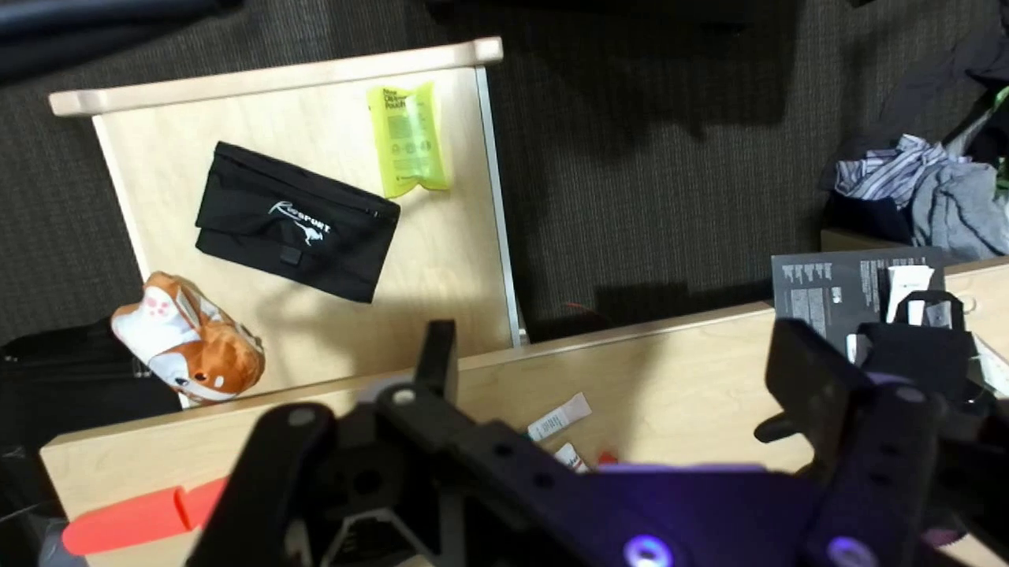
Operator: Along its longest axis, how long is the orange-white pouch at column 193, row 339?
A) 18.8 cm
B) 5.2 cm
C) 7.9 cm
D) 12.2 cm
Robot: D
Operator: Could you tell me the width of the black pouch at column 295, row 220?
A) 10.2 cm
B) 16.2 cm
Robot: A
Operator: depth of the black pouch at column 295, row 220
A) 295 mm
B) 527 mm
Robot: B
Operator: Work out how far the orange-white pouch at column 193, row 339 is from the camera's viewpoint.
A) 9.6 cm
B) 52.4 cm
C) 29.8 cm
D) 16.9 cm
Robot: B
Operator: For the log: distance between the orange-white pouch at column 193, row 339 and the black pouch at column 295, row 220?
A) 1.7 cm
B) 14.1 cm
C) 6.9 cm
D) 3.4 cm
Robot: B
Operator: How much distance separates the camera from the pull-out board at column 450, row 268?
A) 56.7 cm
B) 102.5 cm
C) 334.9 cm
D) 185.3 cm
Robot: A
